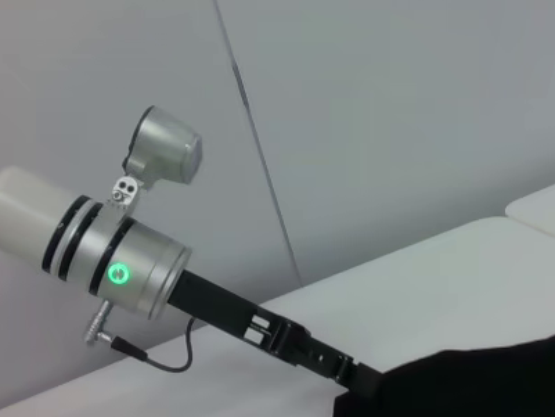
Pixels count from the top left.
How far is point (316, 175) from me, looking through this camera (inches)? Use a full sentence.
The distance from the camera to point (316, 175) is 34.0 inches.

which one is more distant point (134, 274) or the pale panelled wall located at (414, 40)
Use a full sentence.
Comparing how far point (134, 274) and the pale panelled wall located at (414, 40) are from the camera, the farther is the pale panelled wall located at (414, 40).

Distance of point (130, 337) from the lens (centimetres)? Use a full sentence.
The z-distance from the camera to point (130, 337) is 84.8 centimetres.

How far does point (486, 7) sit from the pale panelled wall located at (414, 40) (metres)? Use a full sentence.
Measured in 3D, the distance from the pale panelled wall located at (414, 40) to point (486, 7) is 0.084 metres.

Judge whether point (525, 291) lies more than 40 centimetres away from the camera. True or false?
True

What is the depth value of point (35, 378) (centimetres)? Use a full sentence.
In camera coordinates, point (35, 378) has a depth of 83.2 centimetres.

